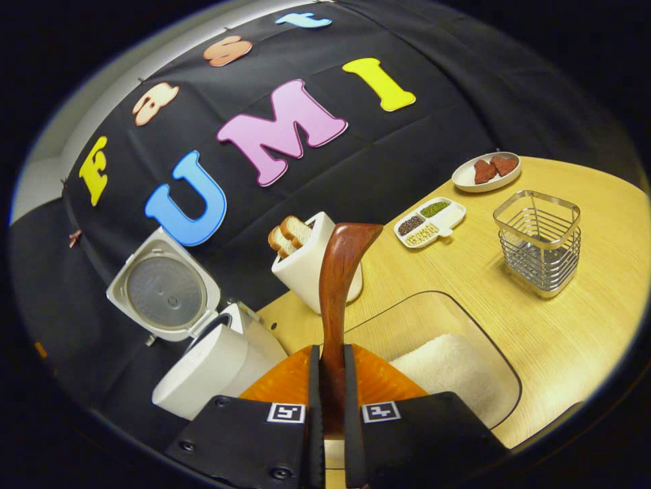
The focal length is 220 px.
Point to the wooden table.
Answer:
(574,326)

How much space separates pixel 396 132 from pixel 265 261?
687 millimetres

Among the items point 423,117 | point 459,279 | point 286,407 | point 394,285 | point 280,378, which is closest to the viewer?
point 286,407

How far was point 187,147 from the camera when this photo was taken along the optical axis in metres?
0.577

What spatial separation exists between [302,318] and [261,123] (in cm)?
67.5

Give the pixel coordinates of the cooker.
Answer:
(214, 360)

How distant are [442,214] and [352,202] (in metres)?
0.320

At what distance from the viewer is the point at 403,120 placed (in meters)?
0.603

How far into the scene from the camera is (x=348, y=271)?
0.363ft

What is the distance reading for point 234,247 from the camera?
28.23 inches

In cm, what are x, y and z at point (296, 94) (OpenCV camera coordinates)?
(-9.9, -56.3, 55.2)

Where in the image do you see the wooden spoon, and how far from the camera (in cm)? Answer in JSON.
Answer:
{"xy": [340, 285], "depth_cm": 11.1}

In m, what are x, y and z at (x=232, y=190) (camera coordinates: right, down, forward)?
(-0.307, -0.204, 0.654)

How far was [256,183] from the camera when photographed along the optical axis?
65.5 centimetres

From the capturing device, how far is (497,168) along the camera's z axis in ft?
1.308

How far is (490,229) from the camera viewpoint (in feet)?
1.062

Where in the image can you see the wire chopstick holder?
[538, 241]

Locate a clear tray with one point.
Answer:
(492,353)

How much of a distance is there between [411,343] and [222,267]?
69.3 cm

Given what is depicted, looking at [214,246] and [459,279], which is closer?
[459,279]

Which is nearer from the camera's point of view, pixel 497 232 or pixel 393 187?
pixel 497 232

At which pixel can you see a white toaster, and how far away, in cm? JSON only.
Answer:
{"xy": [309, 261], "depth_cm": 39.5}

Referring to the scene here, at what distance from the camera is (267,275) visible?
0.767 meters
